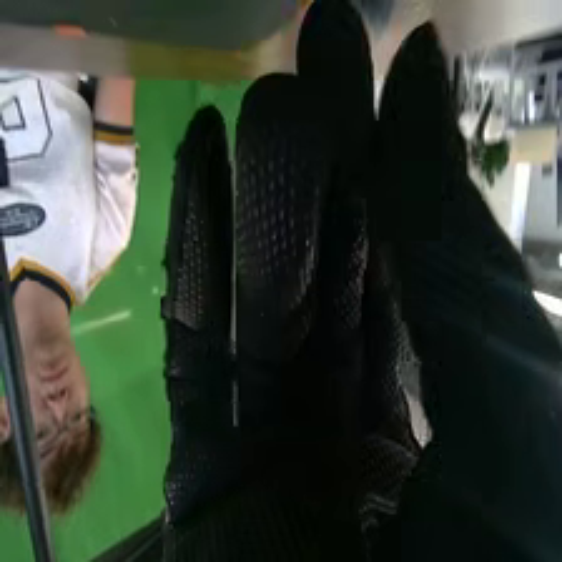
(1) Depth reading at the point at (119,493)?
Solution: It's roughly 114.0 cm from the lens.
(2) If you measured straight from the point at (58,84) to the point at (26,339) with a ruler, what would you get?
Solution: Straight line: 33.1 cm.
(3) From where this photo was taken, how far away is the point at (38,259)?
Solution: Depth: 63.2 cm.
(4) Say the depth of the point at (58,84).
Solution: Roughly 61.2 cm from the viewpoint.
(5) Is the point at (26,339) nearer to the camera than the point at (21,480), or the other way round?
Solution: It's the point at (21,480).
(6) please estimate depth for the point at (166,139)
Solution: About 99.4 cm from the camera.
(7) What's the distance from my viewpoint to the point at (121,535)?
Solution: Close to 116.1 cm.
(8) how far is the point at (119,493) from the point at (38,259) in real life
Solution: Just about 73.1 cm.
